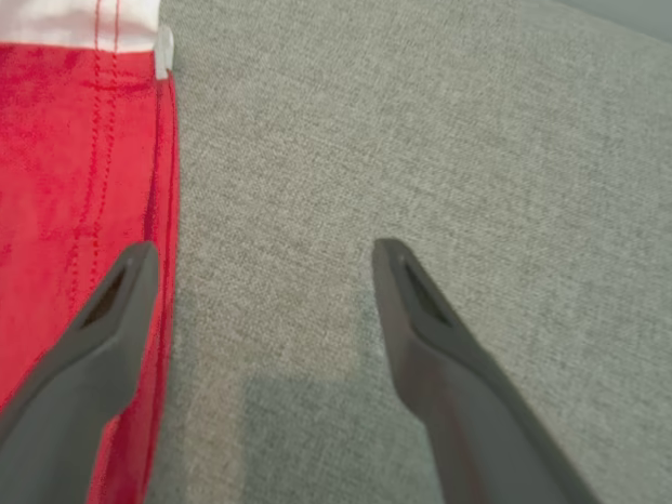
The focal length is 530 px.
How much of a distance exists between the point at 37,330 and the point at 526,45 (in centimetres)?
18.0

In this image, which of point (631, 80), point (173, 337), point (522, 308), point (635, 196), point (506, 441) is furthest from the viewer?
point (631, 80)

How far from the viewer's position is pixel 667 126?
0.188m

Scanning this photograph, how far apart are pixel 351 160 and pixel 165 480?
99 mm

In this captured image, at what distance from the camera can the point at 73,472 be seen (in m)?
0.068

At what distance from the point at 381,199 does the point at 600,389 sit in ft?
0.239

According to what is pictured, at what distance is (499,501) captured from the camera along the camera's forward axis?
6.7 cm

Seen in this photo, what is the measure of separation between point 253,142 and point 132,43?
4.6cm

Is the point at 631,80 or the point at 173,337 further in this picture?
the point at 631,80

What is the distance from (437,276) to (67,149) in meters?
0.108

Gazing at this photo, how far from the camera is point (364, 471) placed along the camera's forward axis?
132 millimetres

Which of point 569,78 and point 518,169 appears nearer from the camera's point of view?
point 518,169

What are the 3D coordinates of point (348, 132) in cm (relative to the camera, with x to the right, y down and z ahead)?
(0.4, -3.6, 16.3)

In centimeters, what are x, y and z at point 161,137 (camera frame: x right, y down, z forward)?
(-5.0, -3.3, 14.7)

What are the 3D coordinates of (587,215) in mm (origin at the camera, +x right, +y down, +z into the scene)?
(72, -11, 168)

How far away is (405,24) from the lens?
0.614 feet

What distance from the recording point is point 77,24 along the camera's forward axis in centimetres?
13.7

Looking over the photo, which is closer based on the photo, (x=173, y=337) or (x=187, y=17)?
(x=173, y=337)

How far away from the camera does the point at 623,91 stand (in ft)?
0.629

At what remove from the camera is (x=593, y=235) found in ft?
0.543

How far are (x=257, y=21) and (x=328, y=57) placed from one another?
0.092 feet

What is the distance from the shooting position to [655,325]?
159 millimetres

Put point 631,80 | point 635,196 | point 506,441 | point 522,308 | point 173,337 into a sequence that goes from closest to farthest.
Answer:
1. point 506,441
2. point 173,337
3. point 522,308
4. point 635,196
5. point 631,80
